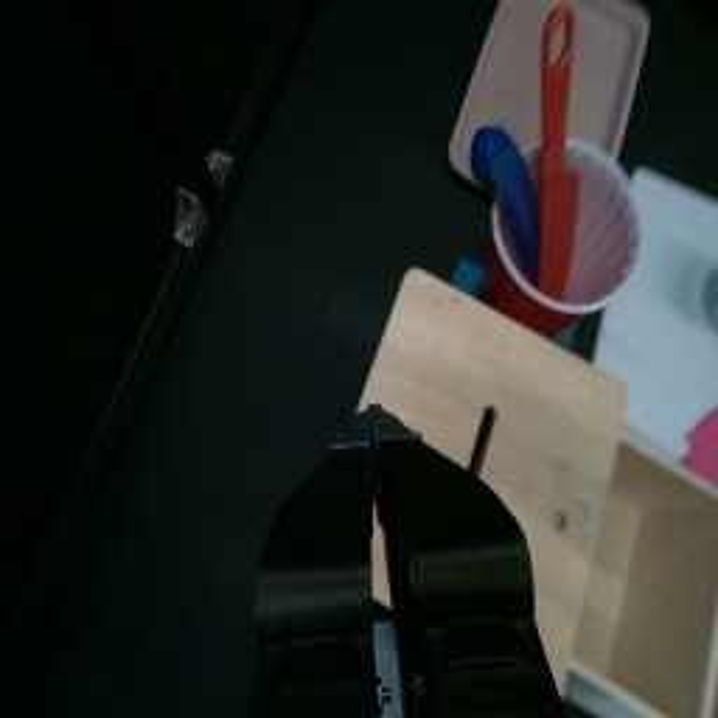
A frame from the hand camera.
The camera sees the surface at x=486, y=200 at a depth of eighteen inches.
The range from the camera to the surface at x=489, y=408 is eleven inches.
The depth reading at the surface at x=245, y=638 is fourteen inches.
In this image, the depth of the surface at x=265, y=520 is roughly fifteen inches.
